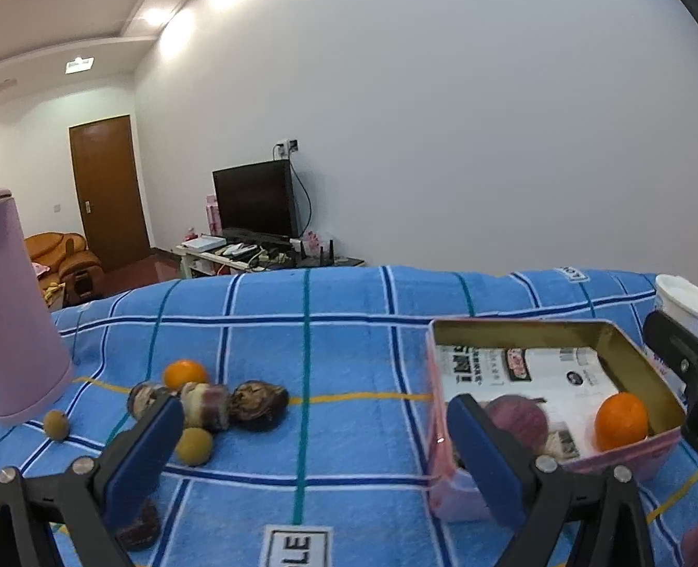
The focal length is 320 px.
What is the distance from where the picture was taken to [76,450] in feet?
0.512

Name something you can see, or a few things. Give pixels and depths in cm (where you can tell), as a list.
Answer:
- blue plaid cloth (349, 324): 28.8 cm
- shallow pink tin box (458, 491): 12.3 cm
- purple round fruit (517, 419): 14.6 cm
- small orange tangerine (186, 372): 22.7 cm
- orange mandarin (620, 421)

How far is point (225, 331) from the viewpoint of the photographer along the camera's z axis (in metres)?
0.283

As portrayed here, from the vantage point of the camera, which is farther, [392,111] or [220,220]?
[220,220]

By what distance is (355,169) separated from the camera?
1.493 meters

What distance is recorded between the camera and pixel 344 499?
6.01 inches

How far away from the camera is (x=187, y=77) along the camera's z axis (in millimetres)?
2125

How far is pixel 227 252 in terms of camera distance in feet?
6.204

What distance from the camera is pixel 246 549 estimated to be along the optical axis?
11.8 cm

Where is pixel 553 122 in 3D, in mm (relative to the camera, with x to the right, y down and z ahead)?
(756, -591, 871)

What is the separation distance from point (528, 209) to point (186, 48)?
2.977m

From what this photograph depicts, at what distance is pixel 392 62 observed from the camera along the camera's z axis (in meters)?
1.165

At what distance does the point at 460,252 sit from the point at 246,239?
1330mm

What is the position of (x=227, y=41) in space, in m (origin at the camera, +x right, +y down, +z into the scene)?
(-0.807, -1.795, 1.696)

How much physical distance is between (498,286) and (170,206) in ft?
11.466

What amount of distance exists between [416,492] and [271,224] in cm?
177.0

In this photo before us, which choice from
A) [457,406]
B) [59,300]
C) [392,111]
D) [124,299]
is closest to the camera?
[457,406]

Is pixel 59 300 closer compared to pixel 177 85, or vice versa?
pixel 59 300
